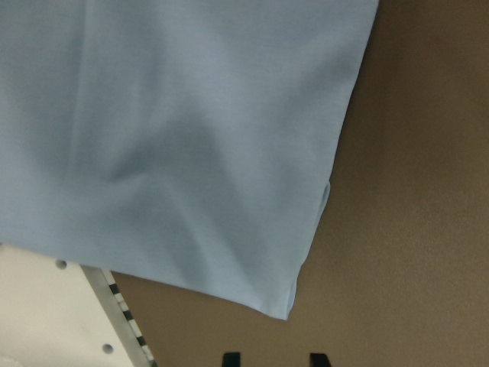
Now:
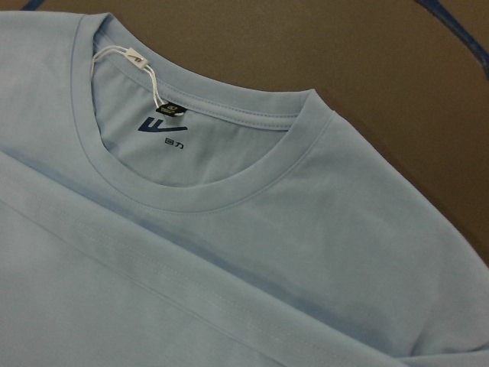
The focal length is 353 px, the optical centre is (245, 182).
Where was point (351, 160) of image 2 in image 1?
out of view
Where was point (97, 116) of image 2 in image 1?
out of view
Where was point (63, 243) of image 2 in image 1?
out of view
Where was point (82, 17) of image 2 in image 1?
out of view
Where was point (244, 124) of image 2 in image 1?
out of view
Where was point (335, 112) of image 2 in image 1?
out of view
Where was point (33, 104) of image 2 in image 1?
out of view
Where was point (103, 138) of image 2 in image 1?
out of view
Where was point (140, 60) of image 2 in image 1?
out of view
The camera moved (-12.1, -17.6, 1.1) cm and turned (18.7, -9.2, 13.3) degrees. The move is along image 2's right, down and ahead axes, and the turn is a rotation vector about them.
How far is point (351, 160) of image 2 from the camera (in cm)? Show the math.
Same point in image 1: out of view, so can't triangulate
Depth by eye ≈ 21.6 cm
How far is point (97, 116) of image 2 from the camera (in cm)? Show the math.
Same point in image 1: out of view, so can't triangulate
Depth by eye ≈ 25.6 cm
